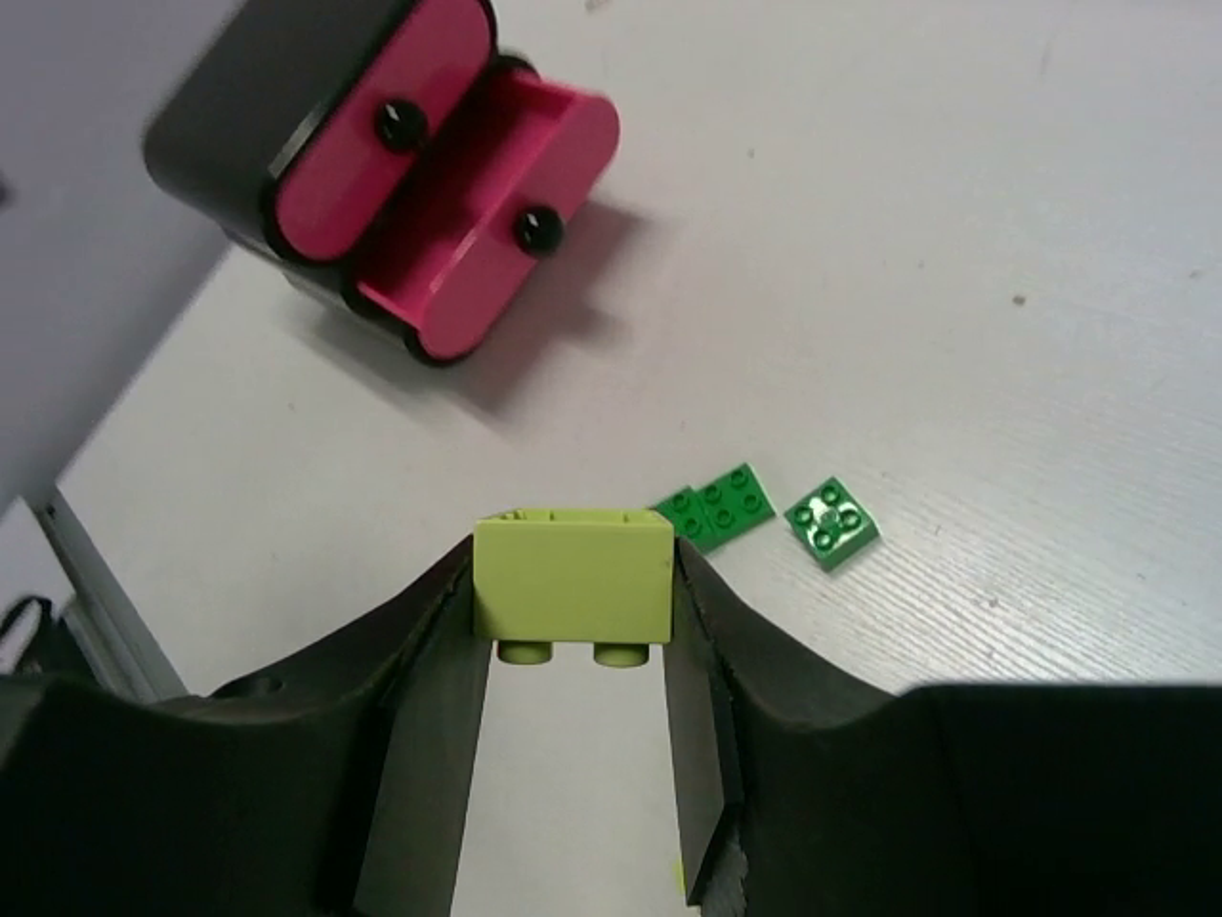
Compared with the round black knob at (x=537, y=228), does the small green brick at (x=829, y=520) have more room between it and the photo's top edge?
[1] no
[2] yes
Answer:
2
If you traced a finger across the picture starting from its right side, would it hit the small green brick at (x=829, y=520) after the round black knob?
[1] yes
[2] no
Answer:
2
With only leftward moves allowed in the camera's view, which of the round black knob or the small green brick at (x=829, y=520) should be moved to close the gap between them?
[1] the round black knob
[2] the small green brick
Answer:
2
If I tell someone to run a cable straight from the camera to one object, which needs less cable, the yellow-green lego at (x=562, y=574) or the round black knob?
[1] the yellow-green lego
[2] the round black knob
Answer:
1
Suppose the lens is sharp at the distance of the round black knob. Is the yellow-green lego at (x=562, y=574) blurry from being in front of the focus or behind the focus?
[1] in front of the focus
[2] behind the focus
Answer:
1
